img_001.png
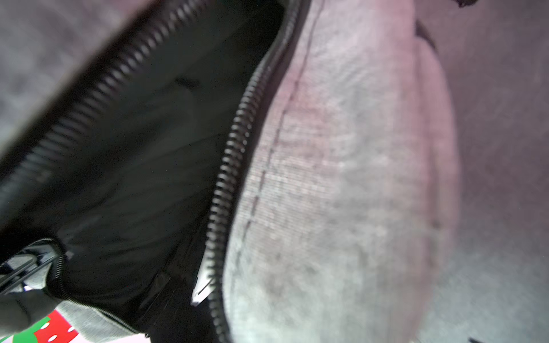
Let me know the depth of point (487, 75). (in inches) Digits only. 5.4
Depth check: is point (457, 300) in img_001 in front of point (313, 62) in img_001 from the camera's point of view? nope
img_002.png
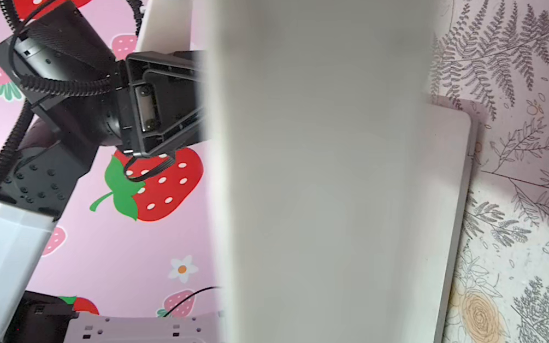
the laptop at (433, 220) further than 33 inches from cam nope
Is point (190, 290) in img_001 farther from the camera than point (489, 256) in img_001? nope
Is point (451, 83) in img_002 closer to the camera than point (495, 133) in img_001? nope
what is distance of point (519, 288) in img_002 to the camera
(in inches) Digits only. 10.7
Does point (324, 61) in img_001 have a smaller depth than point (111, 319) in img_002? yep
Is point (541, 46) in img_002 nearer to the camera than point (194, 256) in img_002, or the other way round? point (541, 46) in img_002
